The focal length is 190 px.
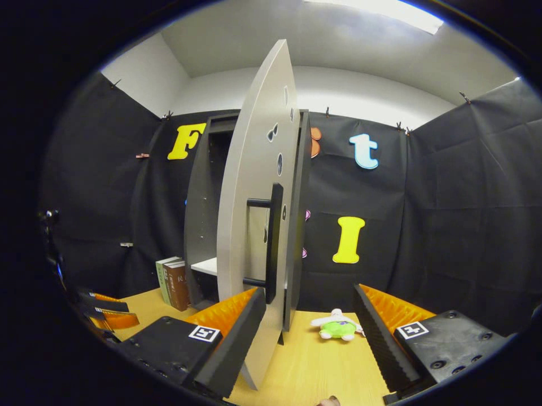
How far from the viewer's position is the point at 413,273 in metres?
0.704

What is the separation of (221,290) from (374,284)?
1.105m

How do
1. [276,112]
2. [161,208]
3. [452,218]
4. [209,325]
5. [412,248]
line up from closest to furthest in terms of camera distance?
1. [209,325]
2. [276,112]
3. [452,218]
4. [412,248]
5. [161,208]

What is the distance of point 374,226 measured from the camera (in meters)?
0.918

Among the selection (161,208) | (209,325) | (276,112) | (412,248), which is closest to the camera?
(209,325)

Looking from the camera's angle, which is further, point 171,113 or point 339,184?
point 171,113

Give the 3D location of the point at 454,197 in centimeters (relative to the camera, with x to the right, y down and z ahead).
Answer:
(85.7, -4.1, 52.4)

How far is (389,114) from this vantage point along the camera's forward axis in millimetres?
984

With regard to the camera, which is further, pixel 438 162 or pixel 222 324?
pixel 438 162

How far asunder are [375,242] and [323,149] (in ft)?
2.321

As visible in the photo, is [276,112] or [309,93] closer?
[276,112]

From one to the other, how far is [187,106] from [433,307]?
2.290 metres

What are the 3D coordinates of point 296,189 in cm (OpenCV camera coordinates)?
(6.9, -4.4, 49.8)

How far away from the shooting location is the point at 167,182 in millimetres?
1103

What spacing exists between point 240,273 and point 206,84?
70.20 inches

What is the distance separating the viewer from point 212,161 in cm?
68.2

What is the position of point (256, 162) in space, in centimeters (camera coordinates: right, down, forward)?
(-1.9, -5.5, 21.6)

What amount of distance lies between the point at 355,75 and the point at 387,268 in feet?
5.819

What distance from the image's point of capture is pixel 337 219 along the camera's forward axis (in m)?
0.951

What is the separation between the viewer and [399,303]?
7.9 cm

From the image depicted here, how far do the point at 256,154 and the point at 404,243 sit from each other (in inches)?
42.05

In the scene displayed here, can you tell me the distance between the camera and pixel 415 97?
37.60 inches

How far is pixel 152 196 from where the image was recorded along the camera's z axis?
43.55 inches
